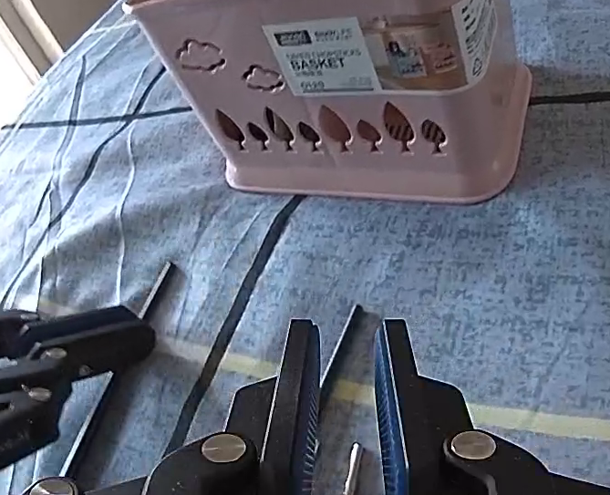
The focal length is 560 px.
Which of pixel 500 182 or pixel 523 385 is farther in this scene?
pixel 500 182

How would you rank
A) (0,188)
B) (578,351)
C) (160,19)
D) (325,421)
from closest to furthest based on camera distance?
(578,351)
(325,421)
(160,19)
(0,188)

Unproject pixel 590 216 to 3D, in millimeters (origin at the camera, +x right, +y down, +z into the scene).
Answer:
(105, -10, 189)

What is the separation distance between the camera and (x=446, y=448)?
0.260 feet

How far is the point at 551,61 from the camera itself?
0.829 feet

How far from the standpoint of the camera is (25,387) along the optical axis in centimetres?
17.0

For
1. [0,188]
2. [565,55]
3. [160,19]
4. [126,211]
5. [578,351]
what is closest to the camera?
[578,351]

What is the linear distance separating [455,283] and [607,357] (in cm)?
6.2

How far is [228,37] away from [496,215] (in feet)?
0.409

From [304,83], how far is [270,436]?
0.155 metres

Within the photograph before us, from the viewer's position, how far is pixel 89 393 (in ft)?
0.752

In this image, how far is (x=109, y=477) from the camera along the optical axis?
0.654 feet

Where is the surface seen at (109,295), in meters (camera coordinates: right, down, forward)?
(-0.096, 0.025, 0.264)

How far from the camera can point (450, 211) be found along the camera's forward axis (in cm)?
21.9

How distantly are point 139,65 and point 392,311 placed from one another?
0.332 meters

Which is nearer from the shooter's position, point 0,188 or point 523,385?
point 523,385

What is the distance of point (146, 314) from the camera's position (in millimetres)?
246

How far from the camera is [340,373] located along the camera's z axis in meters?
0.193

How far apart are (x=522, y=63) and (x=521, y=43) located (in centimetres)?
2.2

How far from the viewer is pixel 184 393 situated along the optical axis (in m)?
0.212

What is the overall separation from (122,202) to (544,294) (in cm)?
22.3

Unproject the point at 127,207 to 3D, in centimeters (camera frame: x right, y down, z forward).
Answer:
(-9.6, -2.0, 29.4)

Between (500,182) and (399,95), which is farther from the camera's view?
(500,182)
